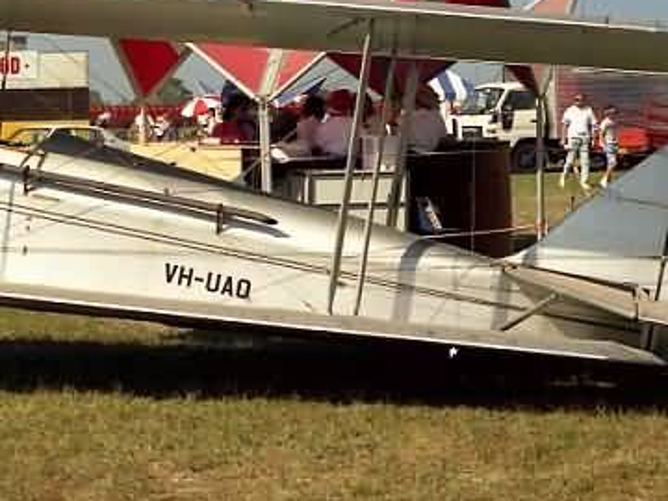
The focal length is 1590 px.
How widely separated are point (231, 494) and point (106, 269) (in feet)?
8.28

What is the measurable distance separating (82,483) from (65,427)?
1229mm

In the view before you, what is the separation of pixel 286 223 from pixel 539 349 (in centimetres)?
172

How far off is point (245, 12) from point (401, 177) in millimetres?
1779

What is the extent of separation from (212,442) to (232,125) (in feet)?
28.7

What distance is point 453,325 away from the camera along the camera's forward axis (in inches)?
377

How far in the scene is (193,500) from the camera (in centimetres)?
735

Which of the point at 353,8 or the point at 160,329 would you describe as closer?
the point at 353,8

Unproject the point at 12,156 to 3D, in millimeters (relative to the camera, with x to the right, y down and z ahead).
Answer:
(-1997, -582, 9774)

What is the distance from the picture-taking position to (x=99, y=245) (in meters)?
9.60

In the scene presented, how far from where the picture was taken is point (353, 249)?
967cm

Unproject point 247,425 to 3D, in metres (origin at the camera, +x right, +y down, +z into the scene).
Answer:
(-0.48, 0.98, 8.89)

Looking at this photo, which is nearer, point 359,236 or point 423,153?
point 359,236

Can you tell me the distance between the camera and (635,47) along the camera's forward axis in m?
9.19

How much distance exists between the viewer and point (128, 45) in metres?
17.4

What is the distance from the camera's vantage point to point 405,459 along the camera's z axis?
815 cm

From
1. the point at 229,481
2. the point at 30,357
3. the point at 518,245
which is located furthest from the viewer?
the point at 518,245

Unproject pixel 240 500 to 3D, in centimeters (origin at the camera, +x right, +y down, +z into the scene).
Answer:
(-43, 115, 734)

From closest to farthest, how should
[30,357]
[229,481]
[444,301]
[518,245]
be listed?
[229,481] → [444,301] → [30,357] → [518,245]

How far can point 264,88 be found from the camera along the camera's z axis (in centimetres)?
1682

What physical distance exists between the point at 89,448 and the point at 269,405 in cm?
144

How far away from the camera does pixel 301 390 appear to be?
33.0ft

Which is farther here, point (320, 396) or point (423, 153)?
point (423, 153)
